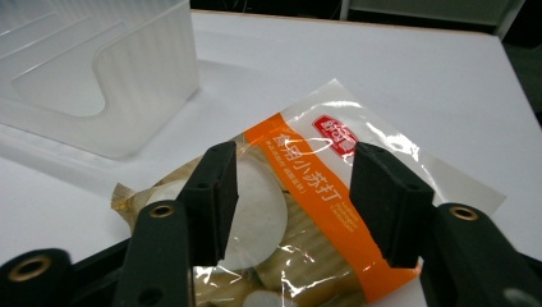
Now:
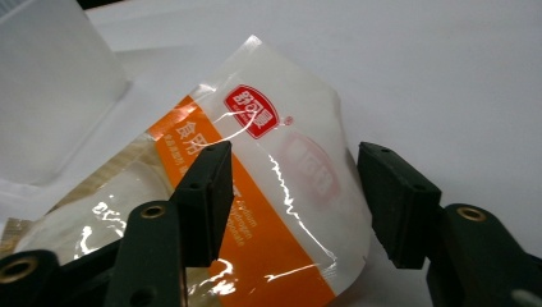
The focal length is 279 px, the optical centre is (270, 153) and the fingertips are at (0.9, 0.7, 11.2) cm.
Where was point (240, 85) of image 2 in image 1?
[324, 114]
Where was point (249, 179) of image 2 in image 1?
[344, 186]
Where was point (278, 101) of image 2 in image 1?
[358, 133]
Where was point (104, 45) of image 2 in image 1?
[194, 52]
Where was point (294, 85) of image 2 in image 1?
[369, 124]
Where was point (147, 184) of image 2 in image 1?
[263, 177]
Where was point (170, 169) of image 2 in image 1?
[277, 168]
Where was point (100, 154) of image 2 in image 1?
[179, 144]
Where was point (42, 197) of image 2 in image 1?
[124, 171]
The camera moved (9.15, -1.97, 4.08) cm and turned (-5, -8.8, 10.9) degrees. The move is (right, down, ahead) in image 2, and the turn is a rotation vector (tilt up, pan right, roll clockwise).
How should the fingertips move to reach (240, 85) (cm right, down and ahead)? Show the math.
Match in image 1: (324, 114)
Lens distortion: small
Corrected for the turn = (324, 114) rotated by (5, 8.8, -10.9) degrees = (360, 72)
Shift in x = 360 - 240 = 120 px
Pixels from centre = 360 - 270 = 90 px
Depth = (focal length * move right - pixels from centre * move ahead) / shift = (279 * 9.15 - 90 * 4.08) / 120 = (2552.85 - 367.2) / 120 = 2185.65 / 120 = 18.2 cm
Right of the camera = (x - centre x) * depth / focal length = (240 - 270) * 18.2 / 279 = -2.0 cm
Down from the camera = (y - centre y) * depth / focal length = (85 - 153) * 18.2 / 279 = -4.4 cm
From the fingertips = (right, down, depth) - fingertips = (-2.0, -4.4, 18.2) - (0.9, 0.7, 11.2) = (-2.9, -5.1, 7.0) cm
Between the fingers? no
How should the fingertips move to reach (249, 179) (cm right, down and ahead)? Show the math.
Match in image 1: (344, 186)
Lens distortion: small
Corrected for the turn = (344, 186) rotated by (5, 8.8, -10.9) degrees = (394, 143)
Shift in x = 394 - 249 = 145 px
Pixels from centre = 394 - 270 = 124 px
Depth = (focal length * move right - pixels from centre * move ahead) / shift = (279 * 9.15 - 124 * 4.08) / 145 = (2552.85 - 505.92) / 145 = 2046.93 / 145 = 14.1 cm
Right of the camera = (x - centre x) * depth / focal length = (249 - 270) * 14.1 / 279 = -1.1 cm
Down from the camera = (y - centre y) * depth / focal length = (179 - 153) * 14.1 / 279 = 1.3 cm
From the fingertips = (right, down, depth) - fingertips = (-1.1, 1.3, 14.1) - (0.9, 0.7, 11.2) = (-2.0, 0.6, 2.9) cm
Between the fingers? no
